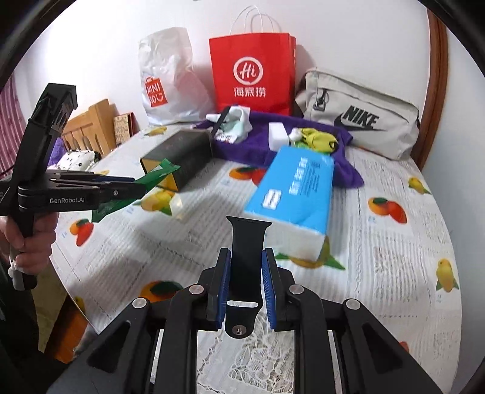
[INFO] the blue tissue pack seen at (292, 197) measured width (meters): 0.083
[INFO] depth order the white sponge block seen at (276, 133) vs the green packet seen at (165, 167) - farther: white sponge block
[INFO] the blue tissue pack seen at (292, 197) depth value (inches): 7.6
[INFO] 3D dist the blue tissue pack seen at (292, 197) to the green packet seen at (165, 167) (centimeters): 15.6
